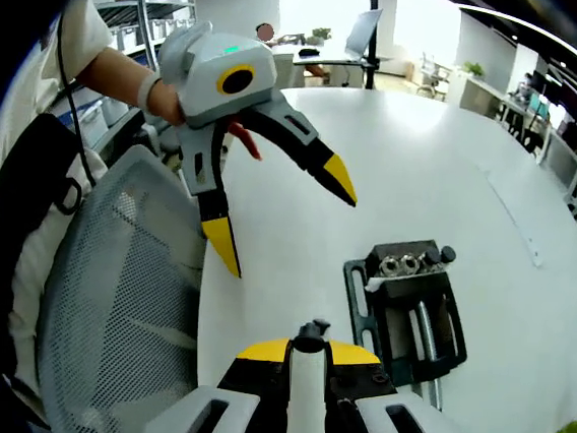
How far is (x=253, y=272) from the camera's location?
25.3cm

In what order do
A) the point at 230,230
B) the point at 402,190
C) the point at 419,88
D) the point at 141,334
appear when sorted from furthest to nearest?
the point at 419,88
the point at 402,190
the point at 141,334
the point at 230,230

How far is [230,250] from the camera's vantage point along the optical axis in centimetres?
15.9

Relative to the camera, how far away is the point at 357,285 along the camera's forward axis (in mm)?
231

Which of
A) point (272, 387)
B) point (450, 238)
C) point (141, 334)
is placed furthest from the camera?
point (450, 238)

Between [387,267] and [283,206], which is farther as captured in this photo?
[283,206]

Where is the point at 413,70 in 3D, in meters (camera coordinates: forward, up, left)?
(3.277, 3.245, -2.580)

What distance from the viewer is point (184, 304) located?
10.18 inches

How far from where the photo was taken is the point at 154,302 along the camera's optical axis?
0.223 m

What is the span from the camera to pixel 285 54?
168.8cm

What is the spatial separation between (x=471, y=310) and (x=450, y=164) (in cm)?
32.9

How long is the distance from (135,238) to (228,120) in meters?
0.192

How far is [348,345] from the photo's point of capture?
89mm

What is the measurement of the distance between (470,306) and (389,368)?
0.150 m

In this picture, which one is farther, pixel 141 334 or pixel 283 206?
pixel 283 206

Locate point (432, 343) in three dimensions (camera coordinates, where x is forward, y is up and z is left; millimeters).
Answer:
(145, -117, -136)

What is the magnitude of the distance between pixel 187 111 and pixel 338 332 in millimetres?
246

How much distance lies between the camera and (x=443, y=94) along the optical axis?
2.982 metres

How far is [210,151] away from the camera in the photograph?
0.517 ft

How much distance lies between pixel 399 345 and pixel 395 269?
0.077 meters

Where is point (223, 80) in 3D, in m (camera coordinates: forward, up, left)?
(0.121, 0.092, 0.044)

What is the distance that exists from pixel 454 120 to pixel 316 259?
0.739 meters

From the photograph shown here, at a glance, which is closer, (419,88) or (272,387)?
(272,387)
